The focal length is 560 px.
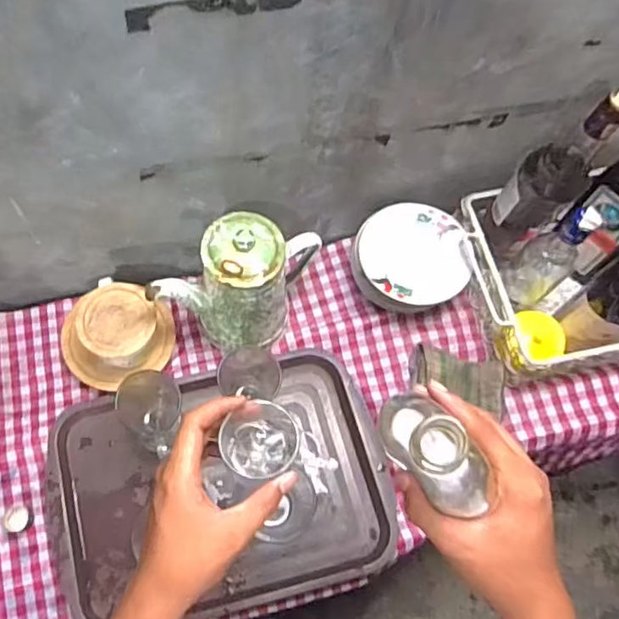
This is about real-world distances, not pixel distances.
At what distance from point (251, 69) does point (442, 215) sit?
364 mm

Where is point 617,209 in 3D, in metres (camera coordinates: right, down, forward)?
(0.376, -0.119, 0.765)

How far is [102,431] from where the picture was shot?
734 millimetres

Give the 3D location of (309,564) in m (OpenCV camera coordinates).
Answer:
(-0.001, 0.324, 0.693)

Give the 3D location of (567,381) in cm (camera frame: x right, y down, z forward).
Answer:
(34.4, 10.1, 80.6)

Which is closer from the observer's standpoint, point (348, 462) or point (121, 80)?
point (121, 80)

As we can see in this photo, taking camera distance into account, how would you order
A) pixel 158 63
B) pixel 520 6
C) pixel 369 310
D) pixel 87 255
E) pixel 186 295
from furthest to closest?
pixel 369 310 > pixel 87 255 > pixel 186 295 > pixel 520 6 > pixel 158 63

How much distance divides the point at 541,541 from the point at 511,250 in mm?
517

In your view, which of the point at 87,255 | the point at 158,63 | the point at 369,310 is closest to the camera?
the point at 158,63

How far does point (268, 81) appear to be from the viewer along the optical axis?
0.572 meters

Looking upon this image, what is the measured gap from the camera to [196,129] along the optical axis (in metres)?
0.599

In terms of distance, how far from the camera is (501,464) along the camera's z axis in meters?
0.358

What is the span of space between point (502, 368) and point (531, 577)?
17.81 inches

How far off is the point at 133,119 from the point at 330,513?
525 mm

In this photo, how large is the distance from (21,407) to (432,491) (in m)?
0.603

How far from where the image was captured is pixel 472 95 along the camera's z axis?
0.678 m

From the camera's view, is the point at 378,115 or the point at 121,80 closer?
the point at 121,80

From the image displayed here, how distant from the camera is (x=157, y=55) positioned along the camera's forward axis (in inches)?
19.99

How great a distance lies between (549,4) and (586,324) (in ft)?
1.205

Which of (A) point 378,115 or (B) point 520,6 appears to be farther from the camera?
(A) point 378,115

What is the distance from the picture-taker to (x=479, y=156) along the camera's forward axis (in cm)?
78.0

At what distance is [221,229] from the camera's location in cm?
65.4

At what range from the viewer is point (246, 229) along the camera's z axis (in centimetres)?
64.1
